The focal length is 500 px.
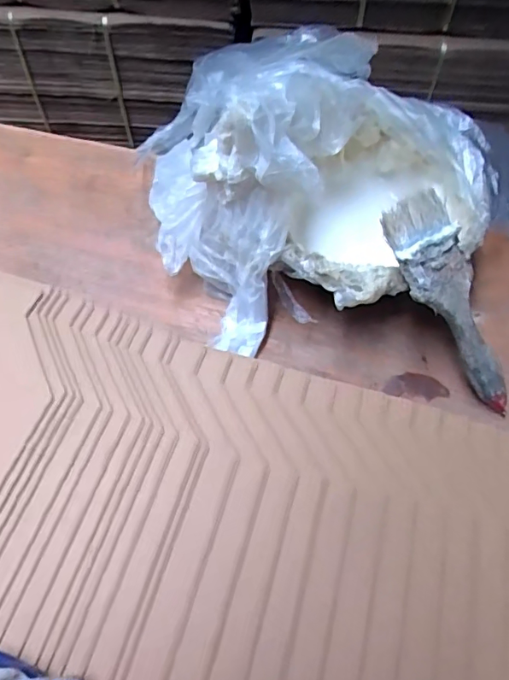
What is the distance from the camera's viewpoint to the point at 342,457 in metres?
0.341

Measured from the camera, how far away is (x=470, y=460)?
13.78 inches

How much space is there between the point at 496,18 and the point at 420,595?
0.826 meters

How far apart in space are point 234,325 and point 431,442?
17.9 centimetres

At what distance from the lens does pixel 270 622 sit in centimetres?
28.9

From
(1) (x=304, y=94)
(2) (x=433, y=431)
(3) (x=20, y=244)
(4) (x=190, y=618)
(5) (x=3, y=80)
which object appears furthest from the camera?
(5) (x=3, y=80)

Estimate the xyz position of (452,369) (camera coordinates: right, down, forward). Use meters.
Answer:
(0.159, 0.024, 0.399)

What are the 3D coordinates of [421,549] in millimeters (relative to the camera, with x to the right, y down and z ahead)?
(106, 133, 315)

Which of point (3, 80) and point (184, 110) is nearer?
point (184, 110)

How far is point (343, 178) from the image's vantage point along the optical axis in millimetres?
483

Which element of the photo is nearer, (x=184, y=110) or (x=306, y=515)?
(x=306, y=515)

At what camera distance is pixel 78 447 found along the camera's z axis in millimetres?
314

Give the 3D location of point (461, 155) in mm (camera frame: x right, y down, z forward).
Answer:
(176, -157, 420)

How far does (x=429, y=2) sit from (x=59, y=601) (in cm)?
87.6

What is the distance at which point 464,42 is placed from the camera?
786 mm

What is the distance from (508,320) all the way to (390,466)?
18.2 centimetres

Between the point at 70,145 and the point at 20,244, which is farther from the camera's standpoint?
the point at 70,145

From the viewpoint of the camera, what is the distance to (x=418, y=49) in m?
0.794

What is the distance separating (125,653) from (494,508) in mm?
247

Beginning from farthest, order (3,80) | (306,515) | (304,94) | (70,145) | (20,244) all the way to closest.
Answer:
(3,80)
(70,145)
(20,244)
(304,94)
(306,515)

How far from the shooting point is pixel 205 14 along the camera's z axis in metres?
0.819

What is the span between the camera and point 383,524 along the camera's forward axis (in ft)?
1.055

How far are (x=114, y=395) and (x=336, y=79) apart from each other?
304 millimetres
